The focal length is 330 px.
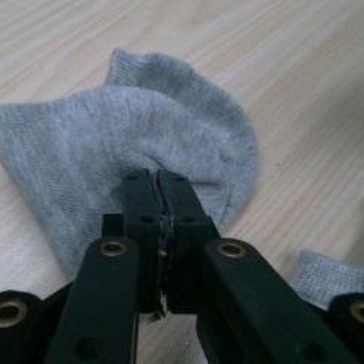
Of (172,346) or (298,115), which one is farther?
(298,115)

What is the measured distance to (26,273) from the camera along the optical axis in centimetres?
10.1

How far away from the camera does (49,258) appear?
10.5 centimetres

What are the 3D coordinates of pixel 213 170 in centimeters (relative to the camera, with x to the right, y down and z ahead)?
(1.0, -0.4, 11.0)

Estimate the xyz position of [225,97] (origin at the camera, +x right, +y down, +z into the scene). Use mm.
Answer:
(16, -32, 129)

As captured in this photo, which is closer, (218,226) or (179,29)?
(218,226)

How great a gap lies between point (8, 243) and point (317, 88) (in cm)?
14.8

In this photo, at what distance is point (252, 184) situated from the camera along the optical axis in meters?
0.123

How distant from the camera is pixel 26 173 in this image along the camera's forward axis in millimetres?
94

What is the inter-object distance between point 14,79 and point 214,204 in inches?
4.22

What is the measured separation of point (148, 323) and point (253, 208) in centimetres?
5.6

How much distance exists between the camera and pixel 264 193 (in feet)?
0.428

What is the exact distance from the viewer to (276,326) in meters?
0.051

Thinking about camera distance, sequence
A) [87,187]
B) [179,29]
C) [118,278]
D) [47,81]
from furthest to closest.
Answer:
[179,29] > [47,81] > [87,187] > [118,278]

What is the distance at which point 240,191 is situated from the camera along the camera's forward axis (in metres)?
0.120

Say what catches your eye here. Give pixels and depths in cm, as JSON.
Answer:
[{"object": "folded sock", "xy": [131, 129], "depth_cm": 10.7}]

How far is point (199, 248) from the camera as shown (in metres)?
0.075

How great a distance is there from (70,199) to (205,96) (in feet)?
0.218
